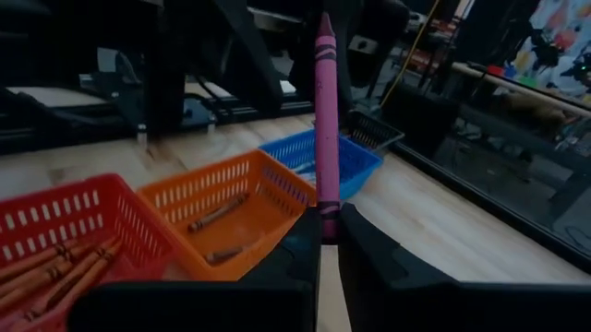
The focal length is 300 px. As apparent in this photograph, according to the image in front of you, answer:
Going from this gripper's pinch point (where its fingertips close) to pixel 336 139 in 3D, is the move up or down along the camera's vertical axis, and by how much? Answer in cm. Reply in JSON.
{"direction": "up", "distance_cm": 2.8}

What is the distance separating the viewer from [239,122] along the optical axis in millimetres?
538

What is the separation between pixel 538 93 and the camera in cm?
225.2

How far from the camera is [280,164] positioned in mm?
353

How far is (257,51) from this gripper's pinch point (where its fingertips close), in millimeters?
71

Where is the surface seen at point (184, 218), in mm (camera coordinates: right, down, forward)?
(-119, 53, 309)

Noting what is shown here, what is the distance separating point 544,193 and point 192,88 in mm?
3300

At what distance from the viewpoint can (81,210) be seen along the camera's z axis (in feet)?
0.832

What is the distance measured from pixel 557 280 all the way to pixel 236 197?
1.441 feet

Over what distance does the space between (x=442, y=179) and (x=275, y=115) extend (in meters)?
0.337

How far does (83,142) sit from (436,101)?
2455 mm

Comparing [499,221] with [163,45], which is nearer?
[163,45]

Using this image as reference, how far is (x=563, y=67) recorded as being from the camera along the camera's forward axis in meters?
2.305

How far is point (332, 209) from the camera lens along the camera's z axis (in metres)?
0.101

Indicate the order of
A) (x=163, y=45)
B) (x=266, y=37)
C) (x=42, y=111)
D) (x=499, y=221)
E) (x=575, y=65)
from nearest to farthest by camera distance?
1. (x=163, y=45)
2. (x=266, y=37)
3. (x=42, y=111)
4. (x=499, y=221)
5. (x=575, y=65)

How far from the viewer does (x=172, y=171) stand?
37.8cm

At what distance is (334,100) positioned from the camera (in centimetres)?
10.9

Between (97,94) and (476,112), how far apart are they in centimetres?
276.8

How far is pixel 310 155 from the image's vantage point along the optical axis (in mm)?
470

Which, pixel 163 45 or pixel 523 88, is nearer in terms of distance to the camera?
pixel 163 45

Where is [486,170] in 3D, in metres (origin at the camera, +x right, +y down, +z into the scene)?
(1.787, 0.029, 2.841)

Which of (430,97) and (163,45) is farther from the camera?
(430,97)

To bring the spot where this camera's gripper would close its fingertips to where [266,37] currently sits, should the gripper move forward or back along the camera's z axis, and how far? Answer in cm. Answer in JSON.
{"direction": "forward", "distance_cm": 7.5}

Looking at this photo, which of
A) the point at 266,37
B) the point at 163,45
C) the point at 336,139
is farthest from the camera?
the point at 266,37

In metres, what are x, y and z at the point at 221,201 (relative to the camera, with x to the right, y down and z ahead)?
(-0.090, 0.040, 0.345)

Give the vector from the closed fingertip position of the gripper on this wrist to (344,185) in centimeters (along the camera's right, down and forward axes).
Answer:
(4.5, 0.4, 25.3)

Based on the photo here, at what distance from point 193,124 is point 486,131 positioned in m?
2.757
